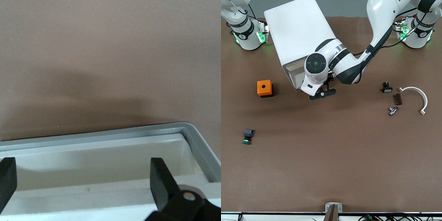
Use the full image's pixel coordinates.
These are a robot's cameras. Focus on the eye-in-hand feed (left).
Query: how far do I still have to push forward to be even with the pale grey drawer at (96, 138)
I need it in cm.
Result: approximately 13 cm
